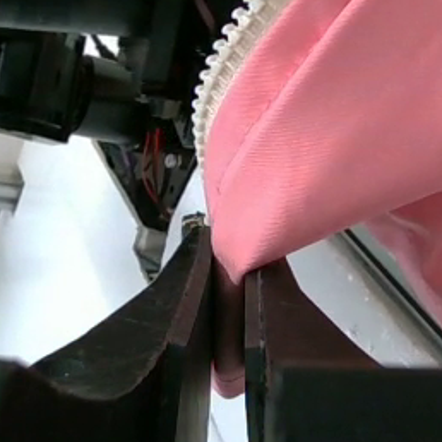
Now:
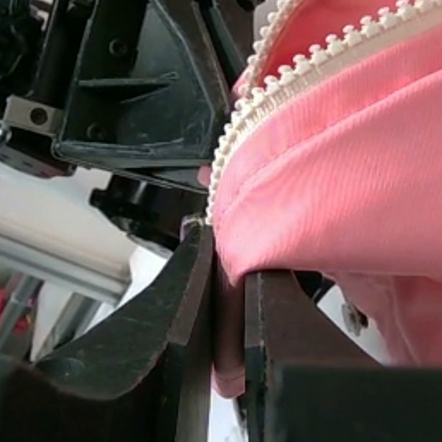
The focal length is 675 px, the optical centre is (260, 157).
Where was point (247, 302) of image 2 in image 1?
on the gripper
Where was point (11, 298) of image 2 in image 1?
out of view
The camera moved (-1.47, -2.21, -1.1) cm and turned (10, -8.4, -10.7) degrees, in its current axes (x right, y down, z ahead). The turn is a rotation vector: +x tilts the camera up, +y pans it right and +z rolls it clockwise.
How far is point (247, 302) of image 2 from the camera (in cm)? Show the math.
Match in image 1: it moves with the camera, so can't triangulate
Depth by eye ≈ 10.3 cm
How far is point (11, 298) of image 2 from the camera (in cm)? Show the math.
Match in image 1: out of view, so can't triangulate
Depth by eye ≈ 141.3 cm
